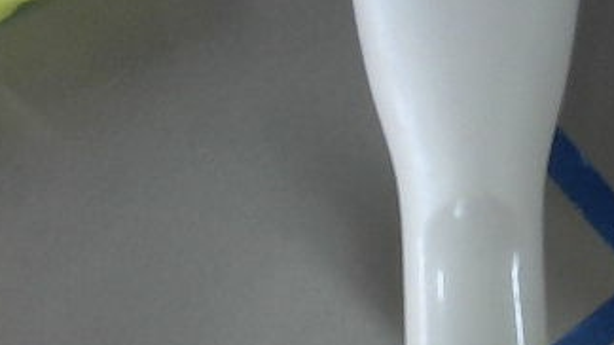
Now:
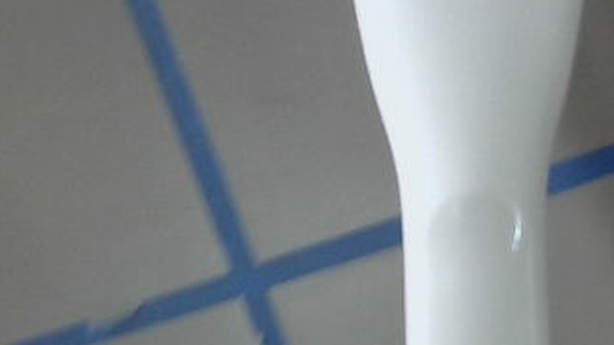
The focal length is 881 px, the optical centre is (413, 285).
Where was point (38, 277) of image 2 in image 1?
out of view
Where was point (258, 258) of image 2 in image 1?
out of view
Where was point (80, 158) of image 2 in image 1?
out of view
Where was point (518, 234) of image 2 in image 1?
moved
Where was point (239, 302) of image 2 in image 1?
out of view
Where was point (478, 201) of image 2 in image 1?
moved
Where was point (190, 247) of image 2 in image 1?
out of view
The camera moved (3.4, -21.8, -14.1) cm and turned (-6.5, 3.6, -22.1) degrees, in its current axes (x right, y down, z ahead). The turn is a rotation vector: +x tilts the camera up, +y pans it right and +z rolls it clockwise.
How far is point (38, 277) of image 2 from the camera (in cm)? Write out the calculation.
In image 1: out of view, so can't triangulate
Depth by eye ≈ 32.0 cm
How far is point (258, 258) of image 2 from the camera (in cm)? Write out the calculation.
In image 1: out of view, so can't triangulate
Depth by eye ≈ 31.1 cm
